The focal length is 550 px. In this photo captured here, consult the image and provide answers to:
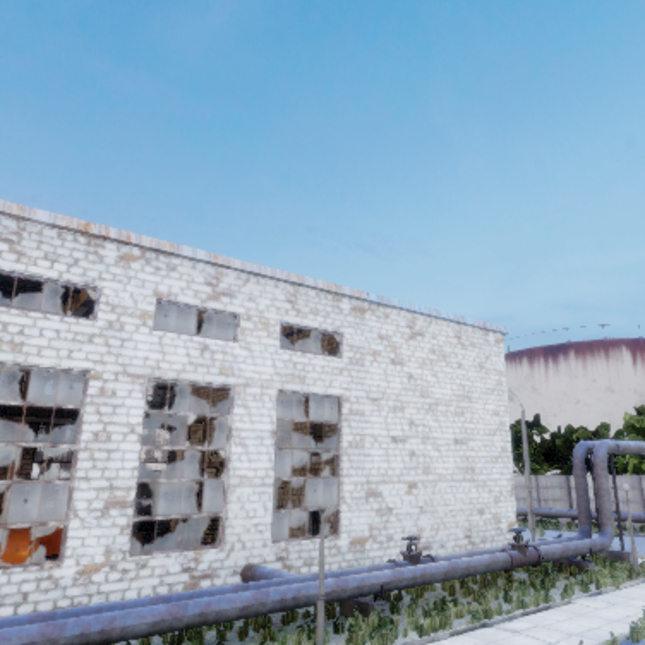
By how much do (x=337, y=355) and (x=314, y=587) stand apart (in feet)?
35.7

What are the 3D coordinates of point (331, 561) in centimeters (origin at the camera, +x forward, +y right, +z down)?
(1971, 44, 854)

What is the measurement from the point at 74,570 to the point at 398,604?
8953 mm

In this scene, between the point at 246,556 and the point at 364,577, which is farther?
the point at 246,556

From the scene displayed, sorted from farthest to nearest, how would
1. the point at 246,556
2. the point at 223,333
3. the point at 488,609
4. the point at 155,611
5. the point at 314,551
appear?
the point at 223,333 > the point at 314,551 > the point at 246,556 > the point at 488,609 > the point at 155,611

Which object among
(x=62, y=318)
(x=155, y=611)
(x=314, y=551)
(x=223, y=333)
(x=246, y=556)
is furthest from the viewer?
(x=223, y=333)

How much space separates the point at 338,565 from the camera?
19.8 metres

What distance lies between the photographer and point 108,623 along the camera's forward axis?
38.2 ft

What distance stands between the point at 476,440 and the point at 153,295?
15765mm

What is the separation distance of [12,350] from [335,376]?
10.6m

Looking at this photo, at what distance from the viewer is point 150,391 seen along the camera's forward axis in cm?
5560

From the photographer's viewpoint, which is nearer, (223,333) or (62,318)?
(62,318)

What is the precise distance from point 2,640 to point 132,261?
10661 mm

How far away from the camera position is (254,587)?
14523mm

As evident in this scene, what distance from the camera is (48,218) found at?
1676 cm

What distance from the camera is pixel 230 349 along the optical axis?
63.3 feet

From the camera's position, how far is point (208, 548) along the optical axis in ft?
57.8

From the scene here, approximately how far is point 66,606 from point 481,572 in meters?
12.1

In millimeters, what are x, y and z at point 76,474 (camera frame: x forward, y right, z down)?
(15975, -6634, 4178)

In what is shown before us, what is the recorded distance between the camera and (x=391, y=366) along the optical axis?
23256 millimetres

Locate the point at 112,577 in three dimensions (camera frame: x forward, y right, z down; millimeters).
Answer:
(15903, -5655, 7013)

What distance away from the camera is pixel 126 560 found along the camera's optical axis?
53.1ft

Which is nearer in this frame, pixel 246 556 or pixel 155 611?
pixel 155 611
